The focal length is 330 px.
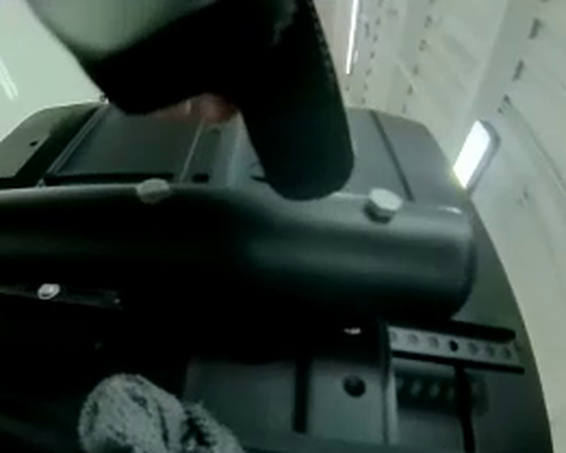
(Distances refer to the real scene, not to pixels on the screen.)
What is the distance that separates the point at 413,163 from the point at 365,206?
0.383m

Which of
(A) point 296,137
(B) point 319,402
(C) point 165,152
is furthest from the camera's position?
(C) point 165,152

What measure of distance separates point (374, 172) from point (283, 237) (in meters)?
0.336

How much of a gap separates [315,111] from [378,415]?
0.116 m

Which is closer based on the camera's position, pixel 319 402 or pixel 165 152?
pixel 319 402

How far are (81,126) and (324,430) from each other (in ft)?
1.824

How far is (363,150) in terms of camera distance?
18.66 inches

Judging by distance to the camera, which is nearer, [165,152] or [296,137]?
[296,137]

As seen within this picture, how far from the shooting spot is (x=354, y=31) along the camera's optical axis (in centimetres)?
420.8

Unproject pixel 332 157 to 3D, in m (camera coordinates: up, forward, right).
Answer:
(0.017, 0.087, 0.013)

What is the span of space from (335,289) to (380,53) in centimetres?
458.4

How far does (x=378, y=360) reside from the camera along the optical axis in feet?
0.478

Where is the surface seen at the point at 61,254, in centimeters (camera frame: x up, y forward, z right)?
(-0.8, 11.7, -9.1)

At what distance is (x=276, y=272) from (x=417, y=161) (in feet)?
1.404

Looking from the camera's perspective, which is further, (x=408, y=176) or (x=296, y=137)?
(x=408, y=176)

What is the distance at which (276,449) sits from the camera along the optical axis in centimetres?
10.4

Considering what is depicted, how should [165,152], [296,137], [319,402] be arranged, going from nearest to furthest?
[296,137], [319,402], [165,152]

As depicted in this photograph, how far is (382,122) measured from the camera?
0.573 m

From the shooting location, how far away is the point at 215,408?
0.118 metres

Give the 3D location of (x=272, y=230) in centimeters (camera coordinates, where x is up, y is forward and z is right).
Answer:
(-0.2, 12.7, -0.4)

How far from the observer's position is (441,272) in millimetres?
136

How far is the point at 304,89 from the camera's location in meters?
0.087

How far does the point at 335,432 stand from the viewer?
117mm
